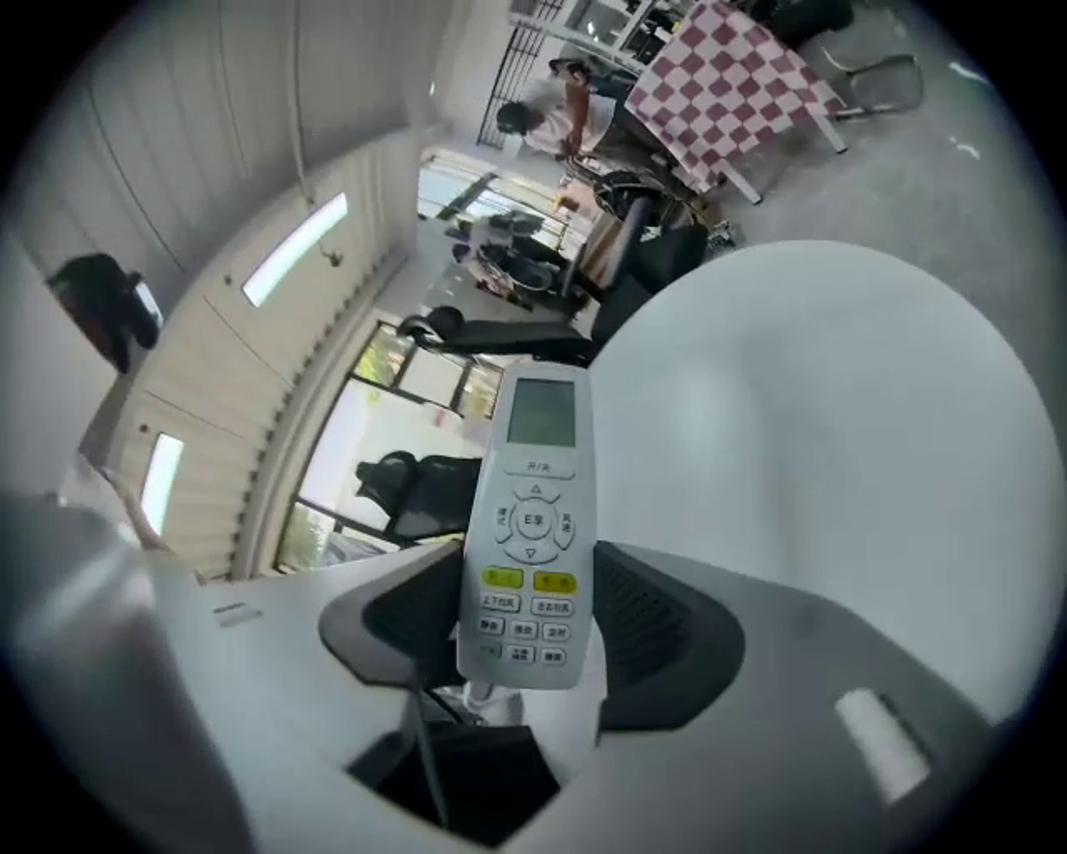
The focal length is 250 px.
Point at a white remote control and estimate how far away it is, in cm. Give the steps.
Pixel: (530, 537)
Endpoints: (472, 520), (595, 530)
Apparent size = sqrt((595 - 472)^2 + (530 - 520)^2) = 123 px
Actual size: about 4.8 cm
Distance = focal length * actual size / apparent size = 250 * 4.8 / 123 = 9.8 cm
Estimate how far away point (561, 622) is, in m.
0.078
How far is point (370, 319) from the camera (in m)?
3.009
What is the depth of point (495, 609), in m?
0.082
